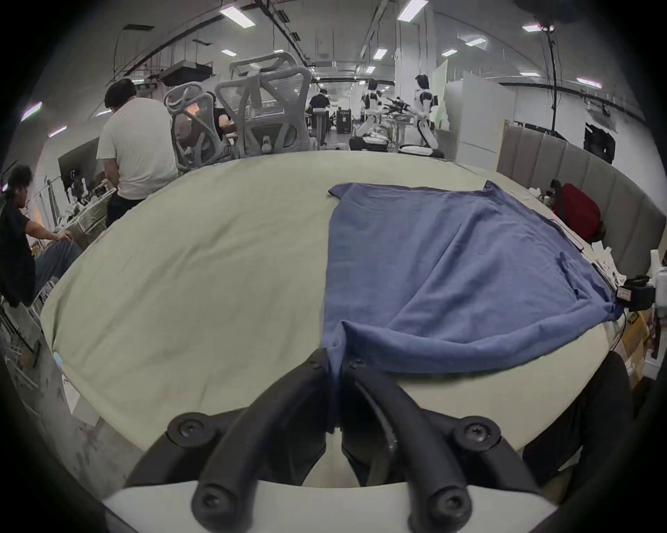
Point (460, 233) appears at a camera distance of 25.2cm.
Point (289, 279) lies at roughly 20.2cm from the camera.
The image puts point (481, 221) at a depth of 29.6cm.
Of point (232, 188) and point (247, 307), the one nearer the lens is point (247, 307).
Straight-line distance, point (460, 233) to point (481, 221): 10.5cm.
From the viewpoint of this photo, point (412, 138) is 286.7cm away.
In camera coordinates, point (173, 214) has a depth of 37.6cm.
